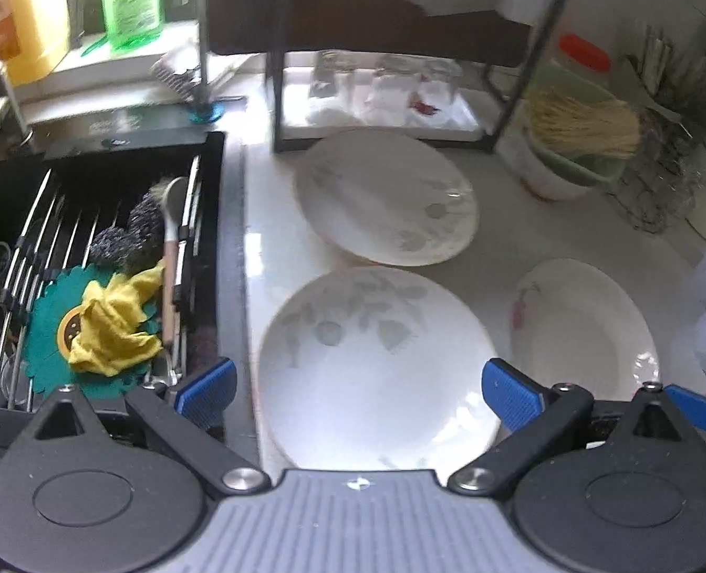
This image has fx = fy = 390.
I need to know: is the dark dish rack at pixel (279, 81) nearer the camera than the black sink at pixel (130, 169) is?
Yes

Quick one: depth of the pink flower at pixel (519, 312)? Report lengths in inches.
About 13.5 inches

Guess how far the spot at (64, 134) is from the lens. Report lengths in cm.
About 39.2 centimetres

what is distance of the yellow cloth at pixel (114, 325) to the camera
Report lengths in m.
About 0.333 metres

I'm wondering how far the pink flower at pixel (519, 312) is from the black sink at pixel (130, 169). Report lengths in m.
About 0.463 metres

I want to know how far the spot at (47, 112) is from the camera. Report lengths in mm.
About 404 millimetres

